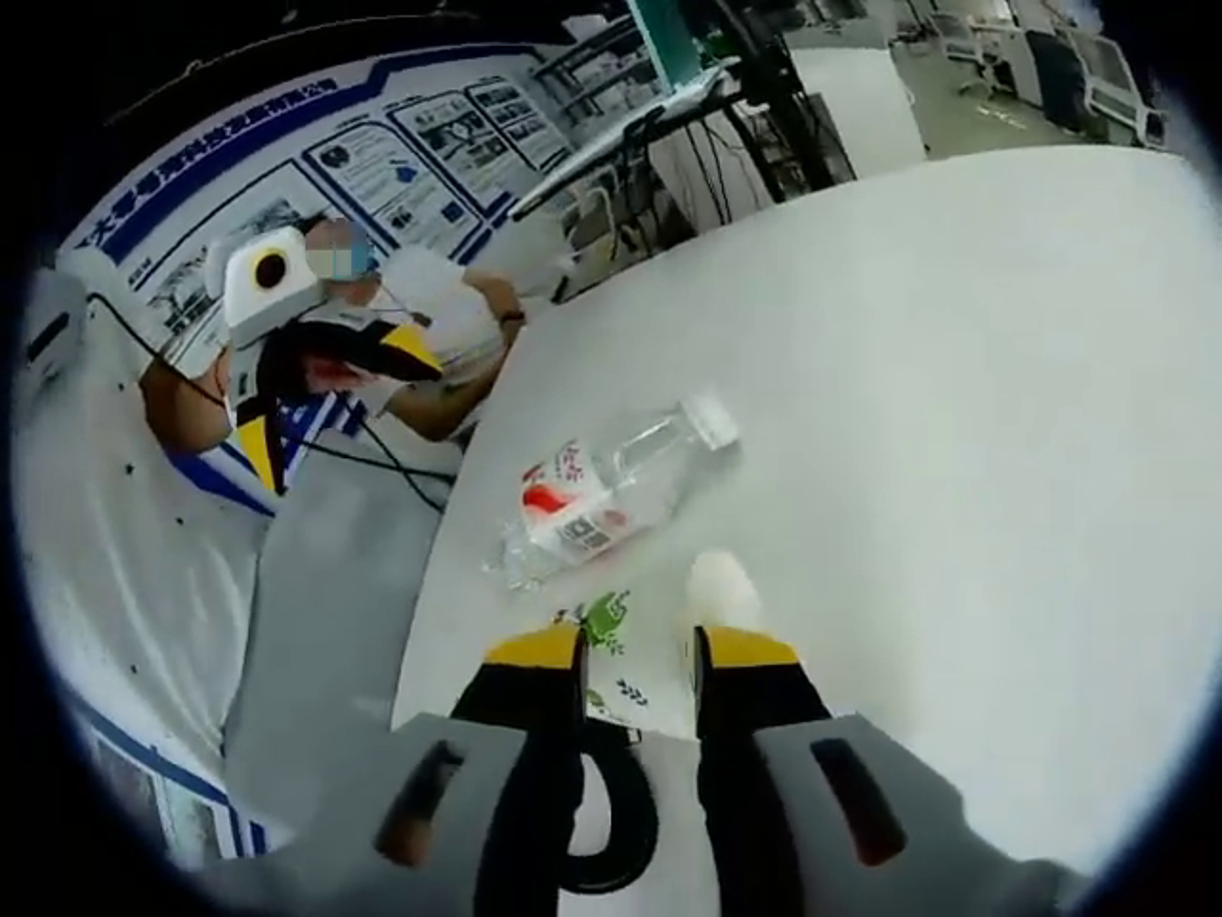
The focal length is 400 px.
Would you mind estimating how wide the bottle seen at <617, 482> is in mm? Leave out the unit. 53
